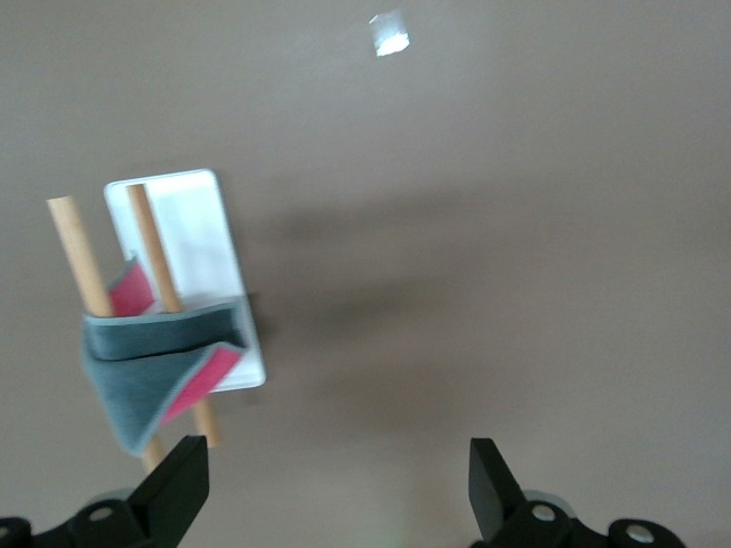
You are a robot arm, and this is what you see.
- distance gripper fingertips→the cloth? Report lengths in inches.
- about 9.4 inches
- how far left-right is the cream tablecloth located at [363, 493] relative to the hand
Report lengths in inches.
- There isn't a cream tablecloth in this view.
